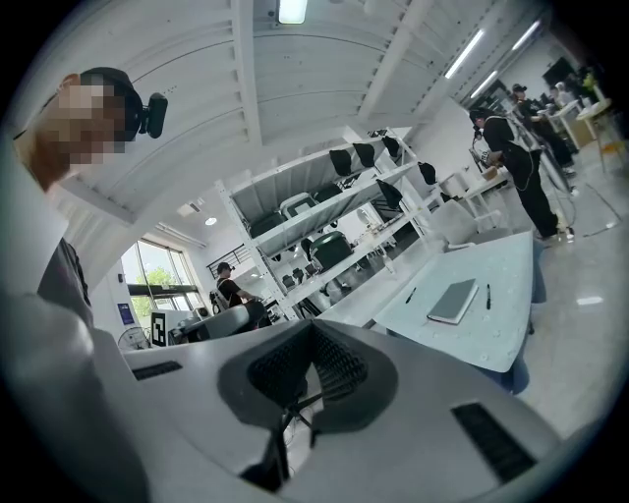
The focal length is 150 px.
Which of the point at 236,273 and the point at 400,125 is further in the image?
the point at 236,273

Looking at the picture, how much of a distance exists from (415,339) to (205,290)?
6.99 meters

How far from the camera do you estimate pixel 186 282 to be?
15.782ft

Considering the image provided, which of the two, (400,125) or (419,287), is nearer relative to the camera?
(419,287)

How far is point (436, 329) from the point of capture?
1.403 ft

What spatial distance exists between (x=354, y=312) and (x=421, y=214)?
1707 mm

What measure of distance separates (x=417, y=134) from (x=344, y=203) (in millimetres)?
4952

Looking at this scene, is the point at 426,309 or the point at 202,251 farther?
the point at 202,251

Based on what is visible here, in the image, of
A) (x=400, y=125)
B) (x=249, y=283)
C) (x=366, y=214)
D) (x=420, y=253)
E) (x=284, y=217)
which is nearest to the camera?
(x=284, y=217)

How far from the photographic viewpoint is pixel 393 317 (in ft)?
2.24

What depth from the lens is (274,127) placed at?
1614 mm

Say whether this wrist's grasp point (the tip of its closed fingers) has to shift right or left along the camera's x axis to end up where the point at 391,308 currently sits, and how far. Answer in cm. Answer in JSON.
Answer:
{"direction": "right", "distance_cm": 44.9}

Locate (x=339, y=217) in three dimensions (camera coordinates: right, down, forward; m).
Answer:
(0.290, -0.358, 1.700)

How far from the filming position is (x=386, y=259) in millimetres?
1117

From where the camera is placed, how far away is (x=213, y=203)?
4.71 meters

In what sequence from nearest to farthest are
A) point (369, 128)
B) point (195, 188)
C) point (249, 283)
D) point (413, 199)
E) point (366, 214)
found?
point (195, 188) → point (413, 199) → point (369, 128) → point (366, 214) → point (249, 283)

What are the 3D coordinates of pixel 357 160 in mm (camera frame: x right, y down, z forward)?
(512, -1057, 1602)

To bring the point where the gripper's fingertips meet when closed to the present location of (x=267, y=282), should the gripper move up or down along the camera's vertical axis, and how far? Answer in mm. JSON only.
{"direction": "down", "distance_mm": 150}

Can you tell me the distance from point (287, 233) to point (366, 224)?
3811 mm

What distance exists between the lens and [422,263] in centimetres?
105.9

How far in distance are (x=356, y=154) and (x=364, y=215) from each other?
306.0cm

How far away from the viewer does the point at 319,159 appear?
120.2 centimetres

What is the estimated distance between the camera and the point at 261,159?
5.838 ft

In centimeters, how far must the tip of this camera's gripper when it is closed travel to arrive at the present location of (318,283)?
79.7

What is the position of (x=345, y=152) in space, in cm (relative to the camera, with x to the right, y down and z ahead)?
(24.2, -75.3, 103.9)

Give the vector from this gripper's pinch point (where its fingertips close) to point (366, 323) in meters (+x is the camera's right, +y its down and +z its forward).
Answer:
(0.340, 0.439, 0.767)

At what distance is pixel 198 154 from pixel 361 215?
419.3cm
